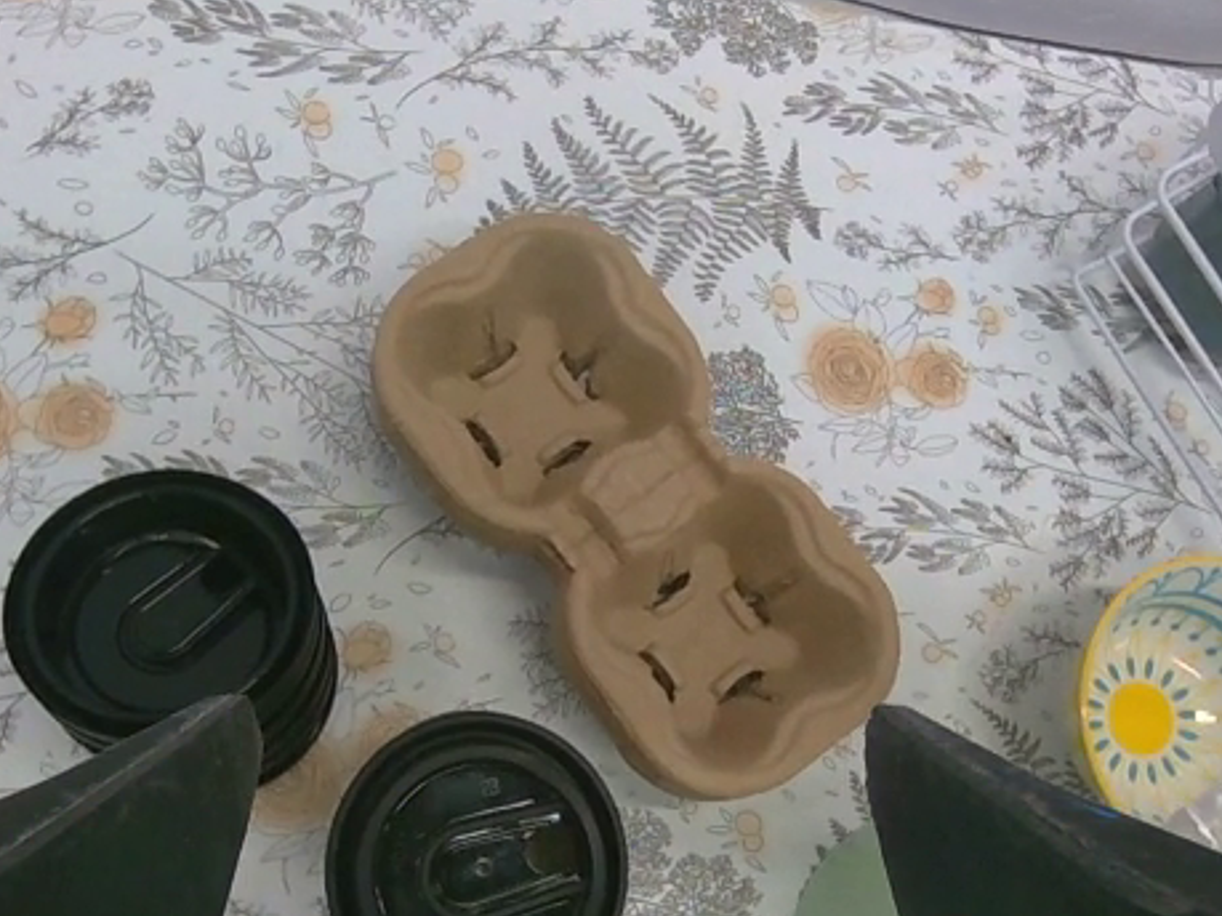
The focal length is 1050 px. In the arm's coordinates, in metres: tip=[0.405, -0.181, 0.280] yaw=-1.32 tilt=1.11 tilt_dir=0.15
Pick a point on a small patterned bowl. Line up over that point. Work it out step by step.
Small patterned bowl: at (1212, 672)
Where the gripper would land: (456, 783)
Gap right in the picture ≈ 0.327 m
Gap up in the picture ≈ 0.056 m
Picture right, in the arm's axes = (cos(yaw), sin(yaw)) = (cos(-1.32), sin(-1.32)) = (0.248, -0.969)
Picture up, in the arm's axes = (-sin(yaw), cos(yaw)) = (0.969, 0.248)
Move = gap right × picture right + gap up × picture up = 0.327 × (0.248, -0.969) + 0.056 × (0.969, 0.248) = (0.135, -0.303) m
Target = tip + move = (0.405, -0.181) + (0.135, -0.303) = (0.540, -0.484) m
Length of the move = √(0.135² + (-0.303)²) = 0.332 m
Already lined up (within 0.02 m)? 0.332 ≥ 0.02, so no
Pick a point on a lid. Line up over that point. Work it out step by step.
Lid: at (477, 861)
Where the gripper would land: (456, 783)
Gap right in the picture ≈ 0.007 m
Gap up in the picture ≈ -0.021 m
Picture right, in the arm's axes = (cos(yaw), sin(yaw)) = (cos(-1.32), sin(-1.32)) = (0.248, -0.969)
Picture up, in the arm's axes = (-sin(yaw), cos(yaw)) = (0.969, 0.248)
Move = gap right × picture right + gap up × picture up = 0.007 × (0.248, -0.969) + (-0.021) × (0.969, 0.248) = (-0.019, -0.012) m
Target = tip + move = (0.405, -0.181) + (-0.019, -0.012) = (0.386, -0.193) m
Length of the move = √((-0.019)² + (-0.012)²) = 0.022 m
Already lined up (within 0.02 m)? 0.022 ≥ 0.02, so no
